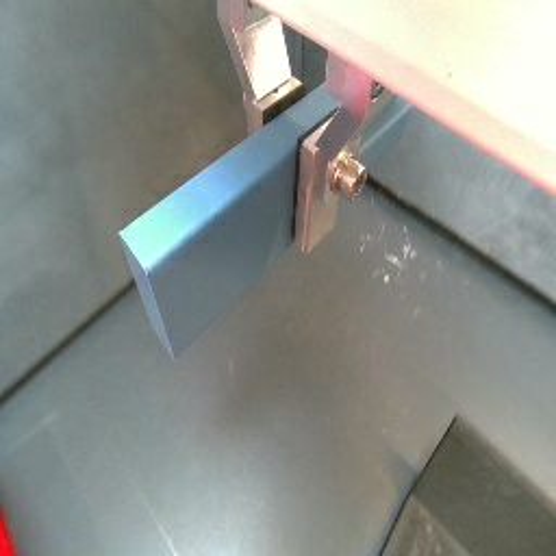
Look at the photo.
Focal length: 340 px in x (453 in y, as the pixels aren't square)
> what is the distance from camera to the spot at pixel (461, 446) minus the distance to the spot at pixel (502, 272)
-8.5 centimeters
